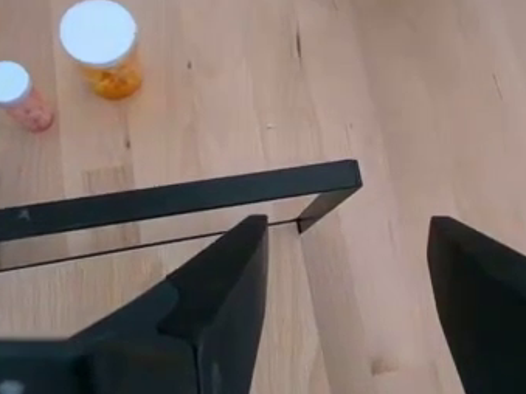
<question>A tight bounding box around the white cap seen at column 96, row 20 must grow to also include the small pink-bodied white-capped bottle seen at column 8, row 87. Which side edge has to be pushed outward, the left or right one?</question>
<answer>left</answer>
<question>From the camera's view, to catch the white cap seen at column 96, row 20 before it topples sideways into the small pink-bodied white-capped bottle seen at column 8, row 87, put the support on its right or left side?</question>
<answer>left</answer>
